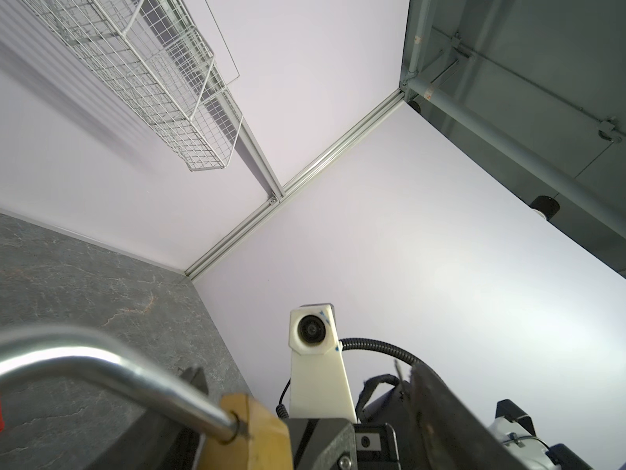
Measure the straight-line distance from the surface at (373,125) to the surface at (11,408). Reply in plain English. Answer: Straight line: 101.3 centimetres.
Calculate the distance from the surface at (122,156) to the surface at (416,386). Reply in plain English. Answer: roughly 59.0 centimetres
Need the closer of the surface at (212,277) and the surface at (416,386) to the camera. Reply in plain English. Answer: The surface at (416,386), it seems.
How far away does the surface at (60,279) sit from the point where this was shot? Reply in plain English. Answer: Roughly 39.4 centimetres from the viewpoint.
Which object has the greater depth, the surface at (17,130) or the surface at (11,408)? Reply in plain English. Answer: I'd go with the surface at (17,130).
